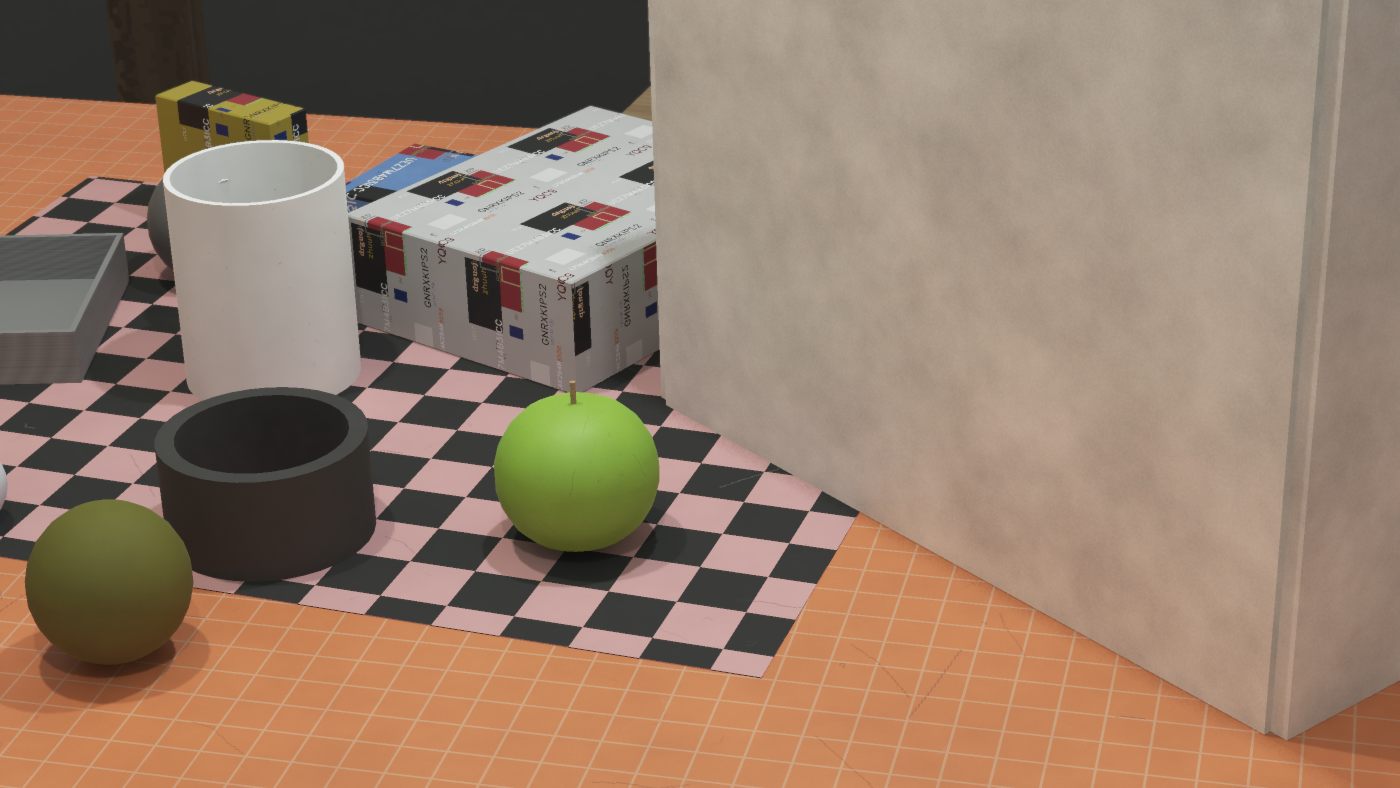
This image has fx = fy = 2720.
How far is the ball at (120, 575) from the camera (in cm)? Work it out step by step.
True span ≈ 6.6 cm
Edges: (34, 619), (184, 544)
Apparent span = √((184 - 34)² + (619 - 544)²) = 168 px
Distance = focal length · true span / apparent span = 2720 · 6.6 / 168 = 106.9 cm
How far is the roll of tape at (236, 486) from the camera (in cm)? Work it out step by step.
True span ≈ 9.0 cm
Edges: (160, 494), (371, 473)
Apparent span = √((371 - 160)² + (494 - 473)²) = 212 px
Distance = focal length · true span / apparent span = 2720 · 9.0 / 212 = 115.5 cm
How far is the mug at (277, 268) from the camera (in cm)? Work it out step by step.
True span ≈ 8.4 cm
Edges: (175, 278), (351, 262)
Apparent span = √((351 - 175)² + (278 - 262)²) = 177 px
Distance = focal length · true span / apparent span = 2720 · 8.4 / 177 = 129.1 cm
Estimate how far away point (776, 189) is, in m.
1.189
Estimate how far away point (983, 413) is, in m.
1.120
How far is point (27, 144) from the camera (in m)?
1.656
